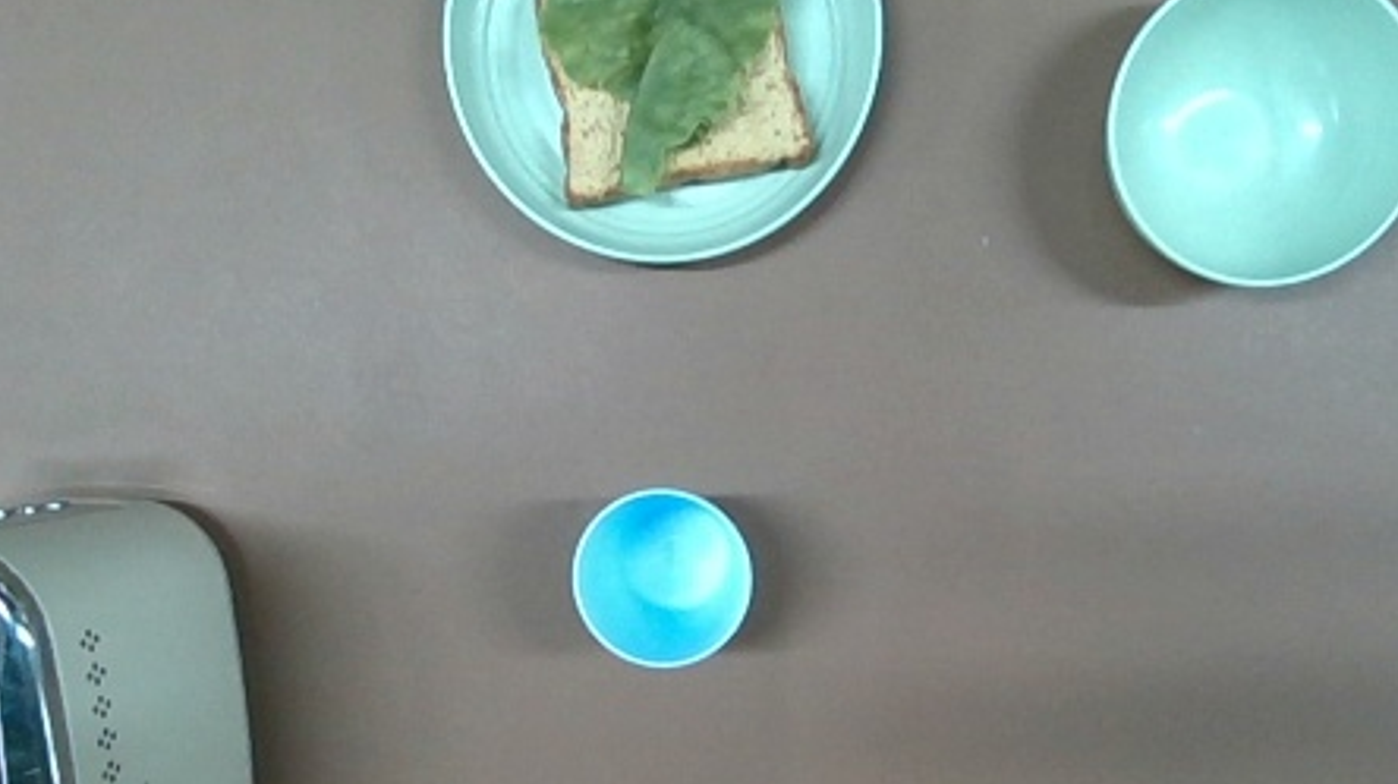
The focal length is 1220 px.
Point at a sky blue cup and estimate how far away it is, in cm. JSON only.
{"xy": [659, 562], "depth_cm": 59.2}
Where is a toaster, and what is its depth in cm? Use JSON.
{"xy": [17, 678], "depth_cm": 44.3}
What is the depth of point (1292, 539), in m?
0.59
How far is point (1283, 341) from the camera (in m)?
0.58
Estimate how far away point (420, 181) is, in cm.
58.4
